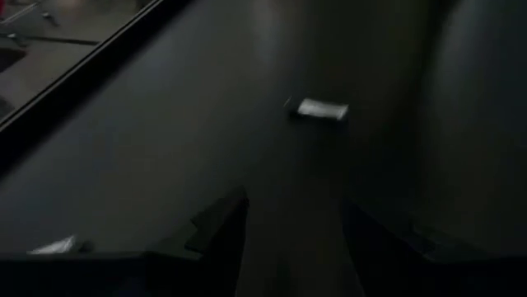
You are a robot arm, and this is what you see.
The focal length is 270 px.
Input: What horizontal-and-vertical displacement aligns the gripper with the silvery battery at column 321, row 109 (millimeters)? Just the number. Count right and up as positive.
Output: +32, +16
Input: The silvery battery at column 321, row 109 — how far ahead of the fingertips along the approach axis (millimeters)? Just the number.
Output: 104
